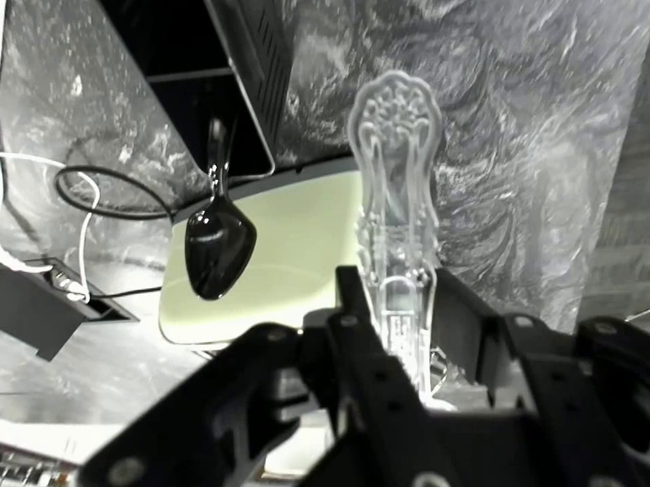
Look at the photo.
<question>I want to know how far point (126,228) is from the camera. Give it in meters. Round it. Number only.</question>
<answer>0.63</answer>
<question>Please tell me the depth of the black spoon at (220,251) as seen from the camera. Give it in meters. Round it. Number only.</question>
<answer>0.36</answer>
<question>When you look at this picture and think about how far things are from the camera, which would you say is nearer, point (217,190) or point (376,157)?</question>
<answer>point (376,157)</answer>
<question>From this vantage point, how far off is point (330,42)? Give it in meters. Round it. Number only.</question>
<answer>0.39</answer>
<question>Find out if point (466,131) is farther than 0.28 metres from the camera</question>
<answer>Yes.</answer>
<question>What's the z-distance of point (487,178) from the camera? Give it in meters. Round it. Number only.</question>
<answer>0.52</answer>
